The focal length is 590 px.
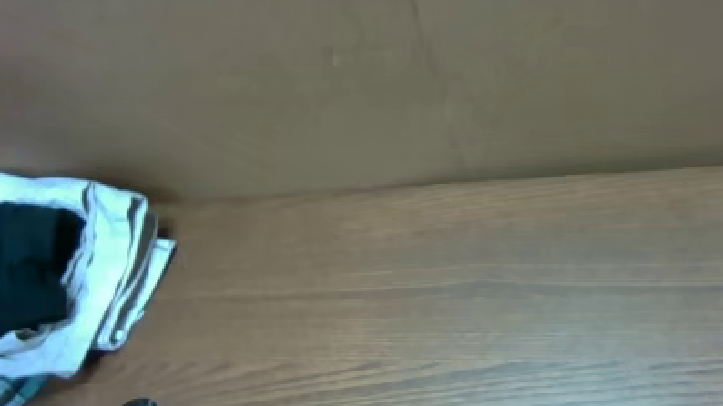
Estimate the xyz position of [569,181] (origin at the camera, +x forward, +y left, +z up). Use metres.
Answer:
(0.739, -0.270, 0.029)

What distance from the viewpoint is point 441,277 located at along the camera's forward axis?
0.712 meters

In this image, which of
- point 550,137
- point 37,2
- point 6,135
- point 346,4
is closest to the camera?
point 346,4

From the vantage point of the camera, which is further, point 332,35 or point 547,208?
point 547,208

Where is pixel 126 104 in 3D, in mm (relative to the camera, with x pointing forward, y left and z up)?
(752, 276, 117)

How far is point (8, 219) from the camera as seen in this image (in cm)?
81.5

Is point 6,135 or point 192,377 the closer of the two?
point 192,377

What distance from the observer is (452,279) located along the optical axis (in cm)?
70.8

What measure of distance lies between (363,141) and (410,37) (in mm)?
181

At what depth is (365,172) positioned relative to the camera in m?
0.812

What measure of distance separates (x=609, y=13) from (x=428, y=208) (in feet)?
1.112

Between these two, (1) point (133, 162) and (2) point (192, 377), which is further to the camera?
(1) point (133, 162)

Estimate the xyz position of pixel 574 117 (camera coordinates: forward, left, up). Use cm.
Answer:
(67.1, -25.1, 10.1)

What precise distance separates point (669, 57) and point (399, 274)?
0.395 meters

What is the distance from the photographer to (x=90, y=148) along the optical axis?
2.763 ft

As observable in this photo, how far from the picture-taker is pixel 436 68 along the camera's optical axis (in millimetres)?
638

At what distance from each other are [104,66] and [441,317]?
0.471 metres

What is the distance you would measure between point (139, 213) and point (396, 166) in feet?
1.136

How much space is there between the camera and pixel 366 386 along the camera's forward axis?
0.659m

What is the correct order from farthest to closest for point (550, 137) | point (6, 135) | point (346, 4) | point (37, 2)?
point (6, 135) → point (550, 137) → point (37, 2) → point (346, 4)

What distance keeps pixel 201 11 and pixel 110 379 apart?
46.7 cm

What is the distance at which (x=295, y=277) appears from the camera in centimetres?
78.3

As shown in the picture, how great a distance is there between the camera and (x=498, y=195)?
29.95 inches
